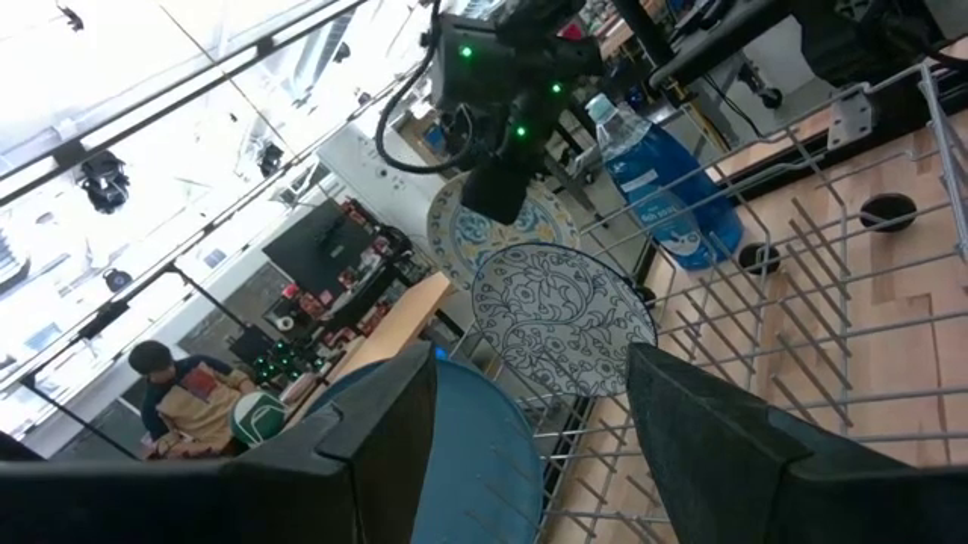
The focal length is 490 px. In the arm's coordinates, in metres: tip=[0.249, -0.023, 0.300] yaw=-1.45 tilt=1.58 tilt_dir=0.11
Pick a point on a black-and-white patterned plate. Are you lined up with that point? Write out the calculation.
Black-and-white patterned plate: at (563, 327)
Where the gripper would land, going straight down: below the picture
Error right in the picture: about -0.058 m
Error up in the picture: about 0.397 m
Picture right, in the arm's axes = (cos(yaw), sin(yaw)) = (cos(-1.45), sin(-1.45)) = (0.121, -0.993)
Picture up, in the arm's axes = (-sin(yaw), cos(yaw)) = (0.993, 0.121)
Move = error right * picture right + error up * picture up = -0.058 * (0.121, -0.993) + 0.397 * (0.993, 0.121) = (0.387, 0.106) m
New position = tip + move = (0.249, -0.023) + (0.387, 0.106) = (0.636, 0.083) m
Distance to move = sqrt(0.387^2 + 0.106^2) = 0.401 m
Lined up (within 0.02 m)? 0.401 >= 0.02, so no
